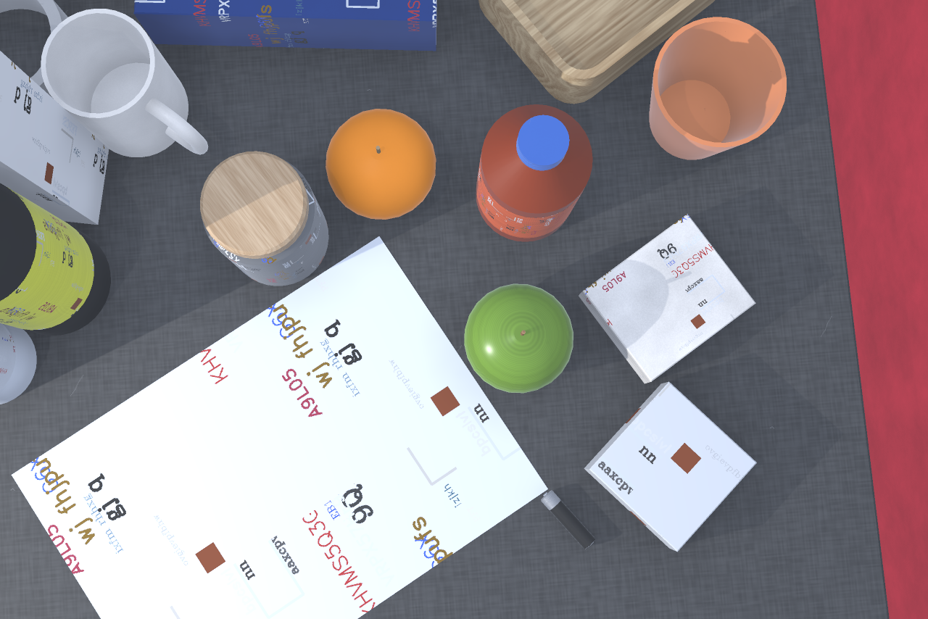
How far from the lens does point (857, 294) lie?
49.54 inches

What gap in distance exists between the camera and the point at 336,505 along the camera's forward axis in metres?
0.786

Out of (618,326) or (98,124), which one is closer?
(98,124)

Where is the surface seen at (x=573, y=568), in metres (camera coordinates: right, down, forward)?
(0.074, 0.176, 0.786)

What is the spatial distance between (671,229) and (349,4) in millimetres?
263

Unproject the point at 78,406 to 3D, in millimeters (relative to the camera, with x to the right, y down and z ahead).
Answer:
(-263, 66, 790)

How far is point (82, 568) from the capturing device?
0.778 metres

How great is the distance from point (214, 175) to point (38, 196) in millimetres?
119

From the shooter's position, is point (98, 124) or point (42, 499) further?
point (42, 499)

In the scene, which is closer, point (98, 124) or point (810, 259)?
point (98, 124)

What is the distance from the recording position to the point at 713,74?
809 millimetres

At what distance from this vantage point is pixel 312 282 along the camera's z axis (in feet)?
2.637

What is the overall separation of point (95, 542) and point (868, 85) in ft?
2.841

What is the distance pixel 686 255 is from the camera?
0.785 m

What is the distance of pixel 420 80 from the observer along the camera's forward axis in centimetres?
82.3

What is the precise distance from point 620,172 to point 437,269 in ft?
0.483

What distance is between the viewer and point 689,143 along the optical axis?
2.456ft
